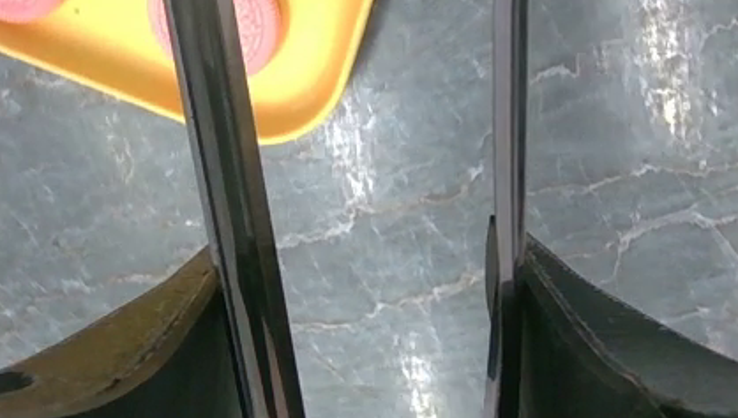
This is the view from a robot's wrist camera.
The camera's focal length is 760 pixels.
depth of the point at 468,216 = 26.2 centimetres.
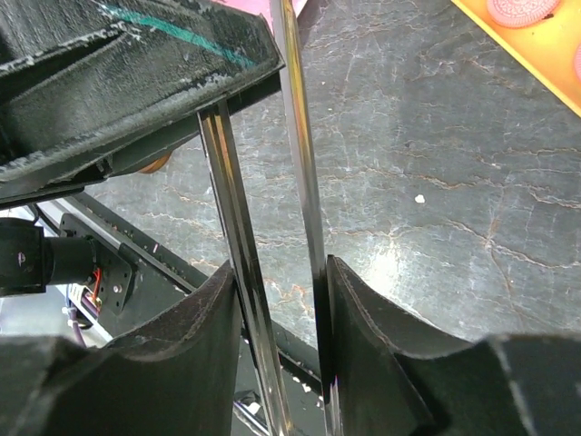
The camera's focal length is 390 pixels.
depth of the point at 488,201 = 26.6 centimetres.
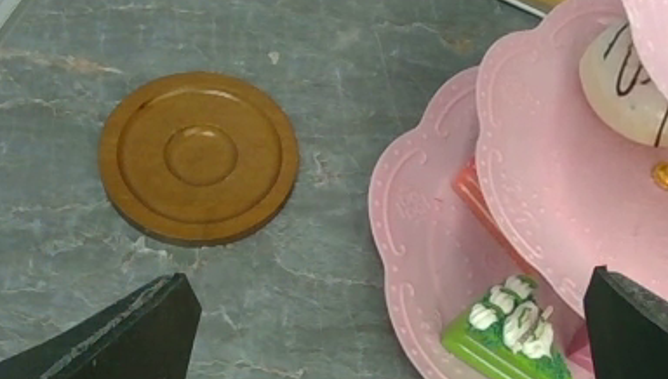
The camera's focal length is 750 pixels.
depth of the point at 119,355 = 10.9 centimetres.
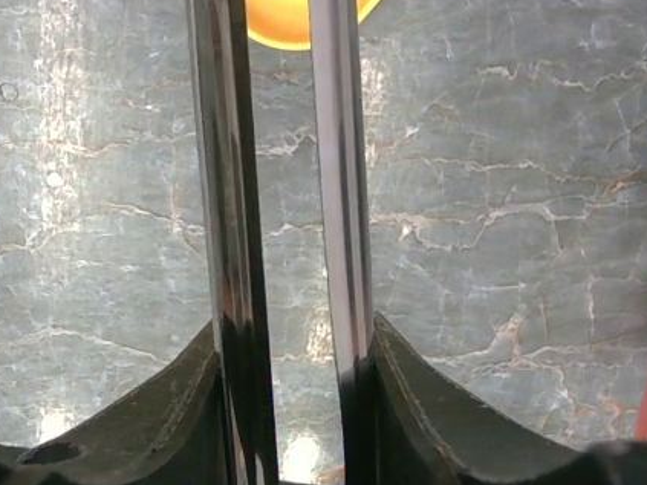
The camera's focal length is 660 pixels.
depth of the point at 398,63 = 27.4 centimetres.
